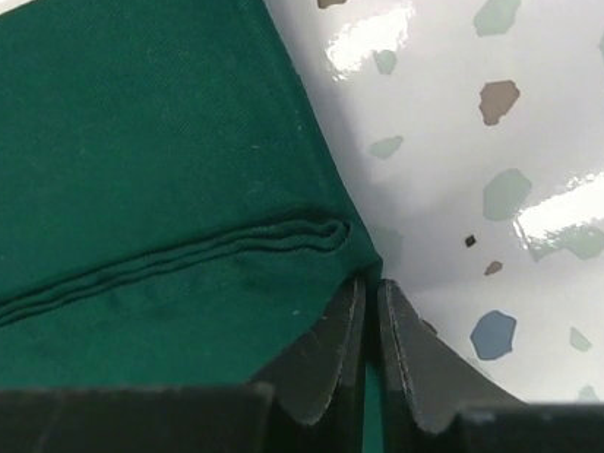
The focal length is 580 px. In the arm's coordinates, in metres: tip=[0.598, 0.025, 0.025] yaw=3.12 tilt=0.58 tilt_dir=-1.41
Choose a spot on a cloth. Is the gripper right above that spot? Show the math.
Cloth: pixel (126, 211)
Where the gripper would land: (373, 289)
Gap right in the image ≈ -0.062 m
Gap up in the image ≈ 0.020 m
Image right, in the arm's axes = (cos(yaw), sin(yaw)) = (cos(3.12), sin(3.12)) = (-1.000, 0.022)
Image up, in the arm's axes = (-sin(yaw), cos(yaw)) = (-0.022, -1.000)
Move = gap right × image right + gap up × image up = -0.062 × (-1.000, 0.022) + 0.020 × (-0.022, -1.000) = (0.062, -0.021) m
New position = tip + move = (0.598, 0.025) + (0.062, -0.021) = (0.660, 0.004) m
Length of the move = √(0.062² + (-0.021)²) = 0.065 m
Lined up (within 0.02 m)? 0.065 ≥ 0.02, so no
